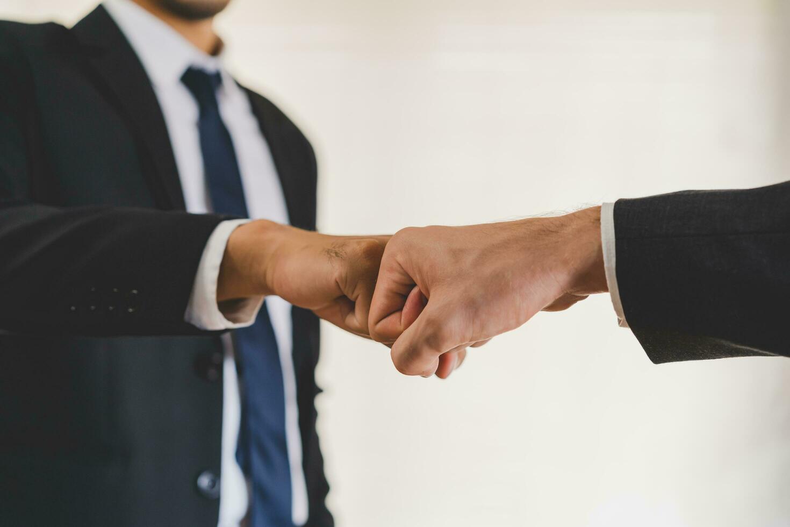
Quick one: depth of the white shirt cuff at pixel (611, 258), in cm? Round it.
Answer:
Approximately 46 cm.
Give an estimate of the overall length of the white shirt cuff at pixel (611, 258). Answer in cm. Round it.
Answer:
Roughly 8 cm.
